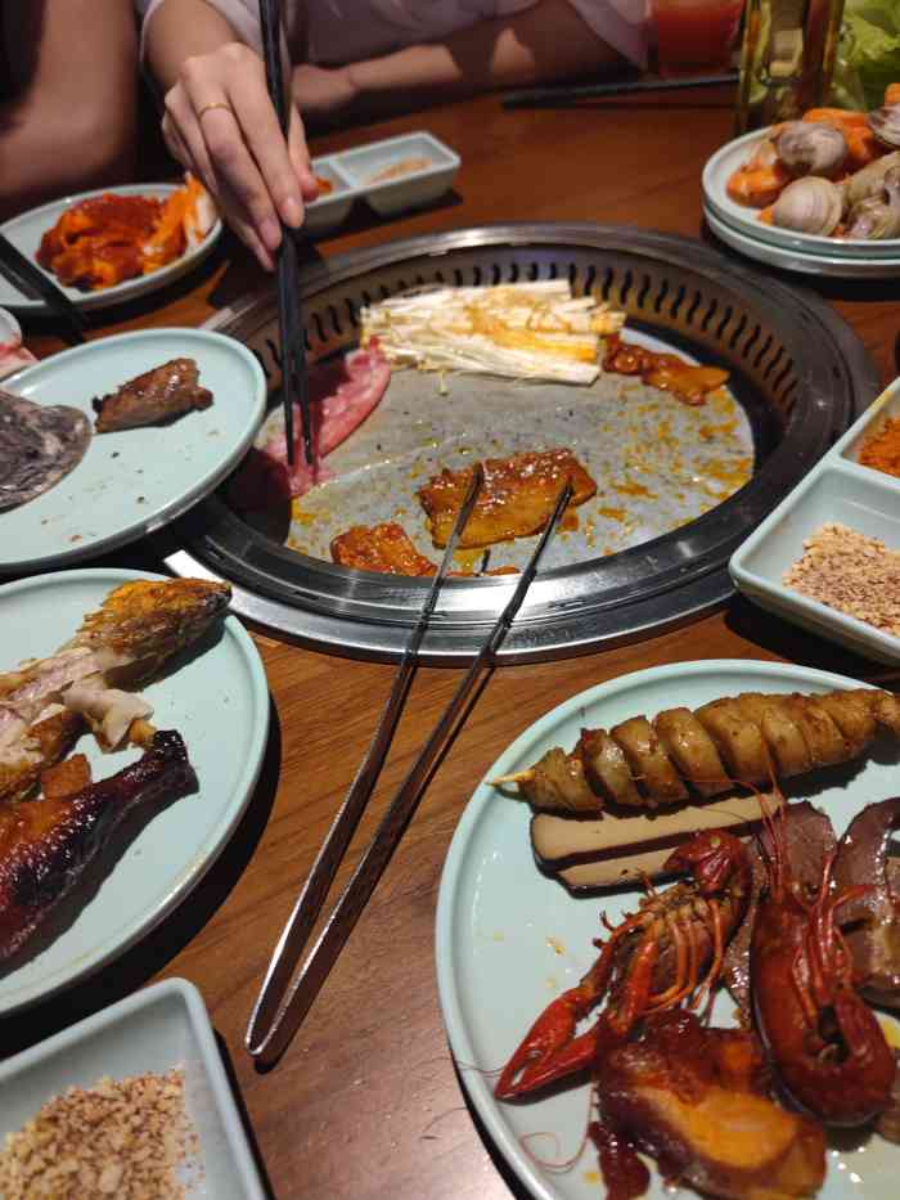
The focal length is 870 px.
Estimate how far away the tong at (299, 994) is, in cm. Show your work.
Endpoints: (569, 483), (258, 1069)
True span ≈ 25.2 cm
Span in pixels = √((569 - 258)² + (1069 - 483)²) = 663 px
Distance from the camera = focal length × true span / span in pixels = 870 × 25.2 / 663 = 33.1 cm
